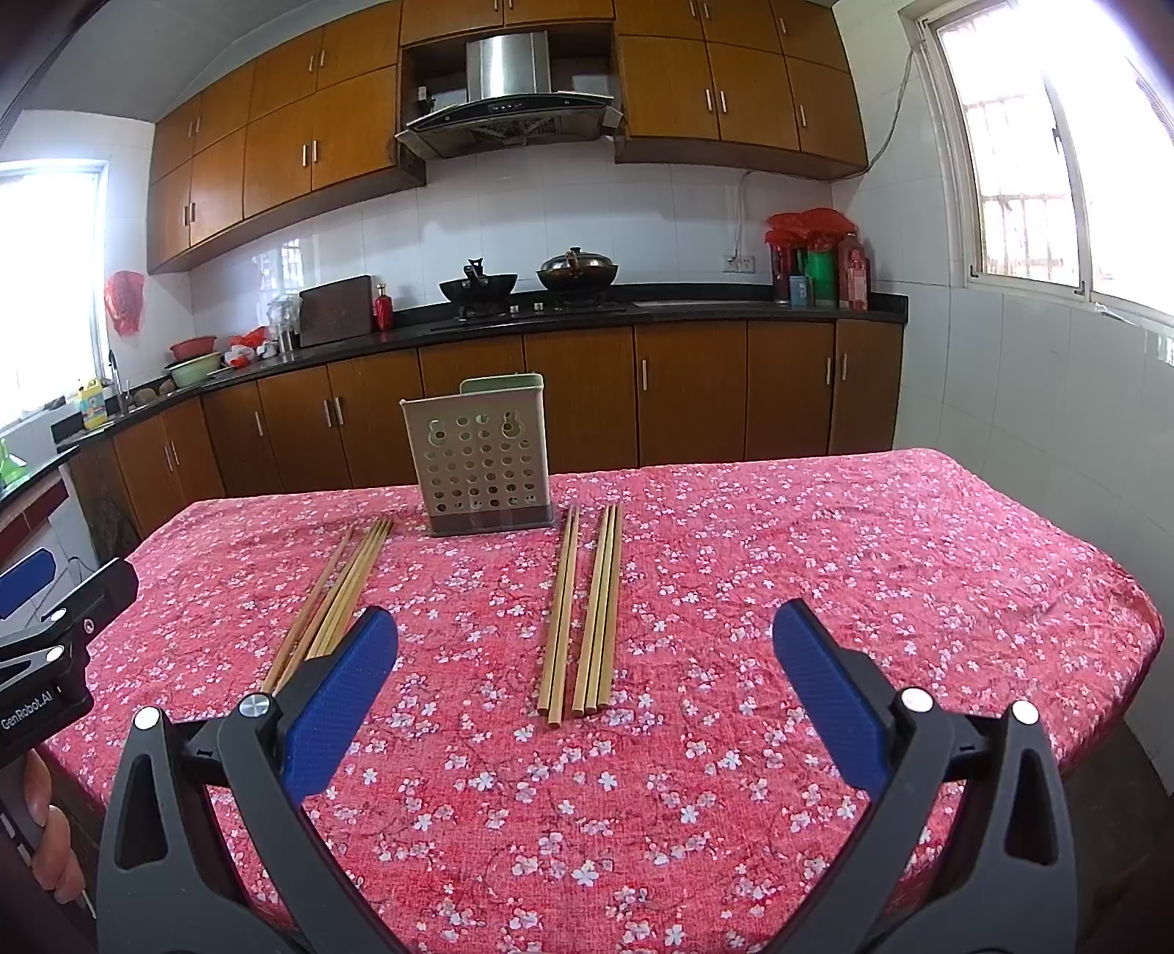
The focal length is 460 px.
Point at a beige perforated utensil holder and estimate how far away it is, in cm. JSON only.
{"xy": [481, 467], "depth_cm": 41.6}
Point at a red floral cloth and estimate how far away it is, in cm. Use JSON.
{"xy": [844, 558], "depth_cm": 34.7}
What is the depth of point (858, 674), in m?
0.071
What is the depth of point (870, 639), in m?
0.253
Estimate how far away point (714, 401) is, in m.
1.581
